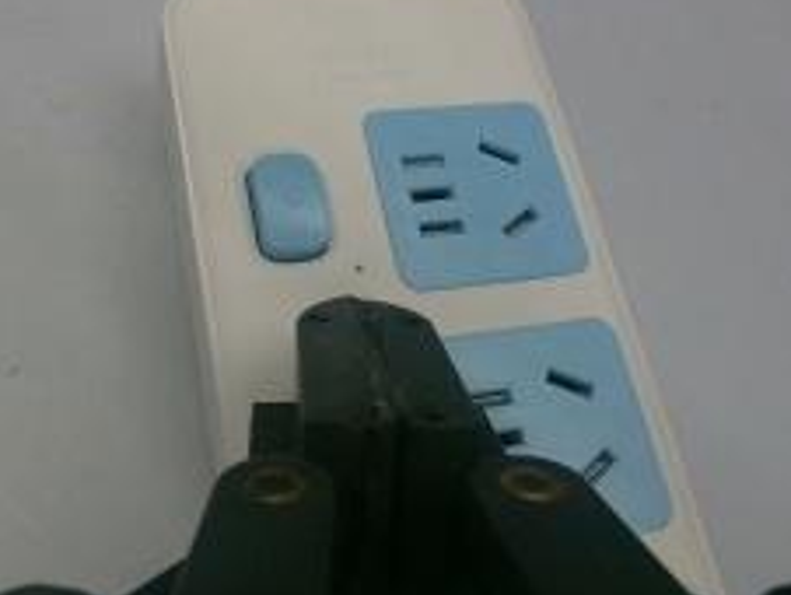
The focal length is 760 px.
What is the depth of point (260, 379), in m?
0.11
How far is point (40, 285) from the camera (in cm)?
14.4
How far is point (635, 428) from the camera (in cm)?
11.9
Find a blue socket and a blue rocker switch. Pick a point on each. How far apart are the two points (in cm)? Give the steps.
Blue socket: at (477, 194), depth ≈ 13.0 cm
Blue rocker switch: at (285, 208), depth ≈ 12.2 cm
Difference across the image ≈ 3.3 cm
Depth difference = 13.0 − 12.2 = 0.8 cm
Straight-line distance = √(difference across the image² + depth difference²) = √(3.3² + 0.8²) = 3.4 cm
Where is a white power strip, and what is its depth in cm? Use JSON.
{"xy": [372, 148], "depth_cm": 13.0}
